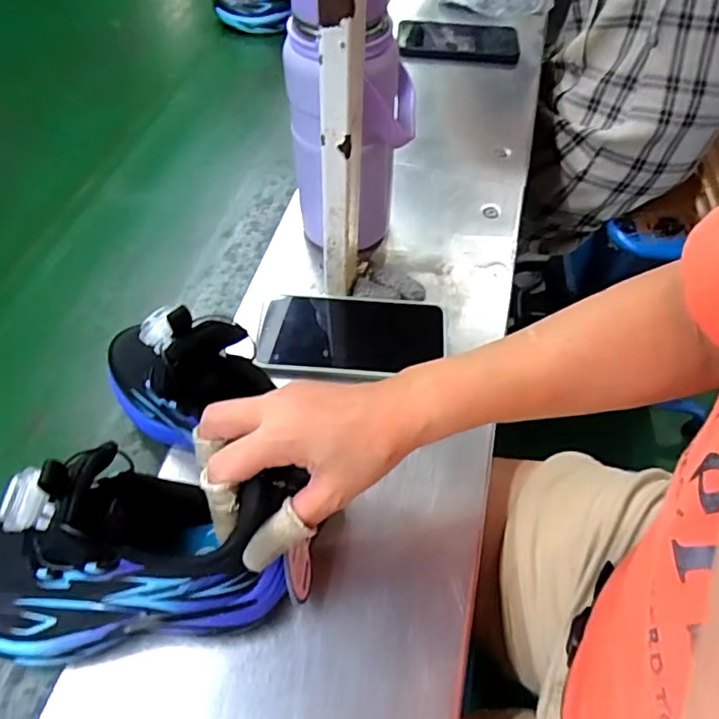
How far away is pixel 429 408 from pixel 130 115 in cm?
106.3

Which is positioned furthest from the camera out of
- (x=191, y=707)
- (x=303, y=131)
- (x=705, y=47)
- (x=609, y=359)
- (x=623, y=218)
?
(x=623, y=218)

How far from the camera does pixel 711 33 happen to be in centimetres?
66.1

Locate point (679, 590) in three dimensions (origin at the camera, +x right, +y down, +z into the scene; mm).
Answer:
(119, 85, 219)

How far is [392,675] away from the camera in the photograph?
1.176ft

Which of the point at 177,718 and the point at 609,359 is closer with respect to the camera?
the point at 609,359

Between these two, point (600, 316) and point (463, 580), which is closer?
point (600, 316)

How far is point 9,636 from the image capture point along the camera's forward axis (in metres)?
0.333

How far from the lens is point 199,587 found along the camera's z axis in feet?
1.079

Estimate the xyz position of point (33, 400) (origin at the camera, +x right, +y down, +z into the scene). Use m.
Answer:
(-0.276, 0.034, 0.486)

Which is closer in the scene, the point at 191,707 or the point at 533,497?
the point at 191,707

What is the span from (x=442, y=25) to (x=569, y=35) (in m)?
0.180

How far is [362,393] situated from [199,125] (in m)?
0.562

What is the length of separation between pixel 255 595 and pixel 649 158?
0.737 m

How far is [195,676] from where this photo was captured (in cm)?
36.9

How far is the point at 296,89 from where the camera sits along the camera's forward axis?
0.434 m

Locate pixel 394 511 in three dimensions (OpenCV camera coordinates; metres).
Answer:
(0.026, 0.109, 0.422)

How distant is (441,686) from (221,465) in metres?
0.190

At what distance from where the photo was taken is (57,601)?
0.328 meters

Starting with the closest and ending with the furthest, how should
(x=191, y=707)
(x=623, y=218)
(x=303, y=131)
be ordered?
(x=191, y=707) < (x=303, y=131) < (x=623, y=218)

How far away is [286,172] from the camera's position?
0.656m

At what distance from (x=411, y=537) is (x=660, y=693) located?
8.34 inches

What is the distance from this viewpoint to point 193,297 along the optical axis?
0.551 metres
